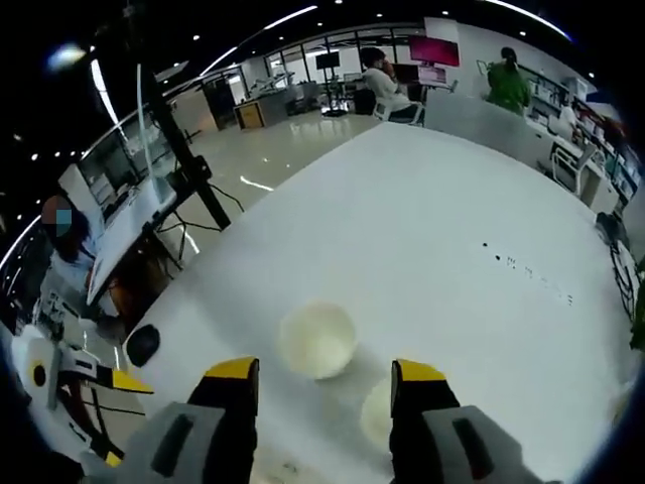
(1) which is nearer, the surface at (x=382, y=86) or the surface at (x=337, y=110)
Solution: The surface at (x=382, y=86)
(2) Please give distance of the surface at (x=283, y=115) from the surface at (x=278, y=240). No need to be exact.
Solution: About 4.4m
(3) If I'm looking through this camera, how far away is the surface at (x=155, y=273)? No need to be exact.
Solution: About 1.2m
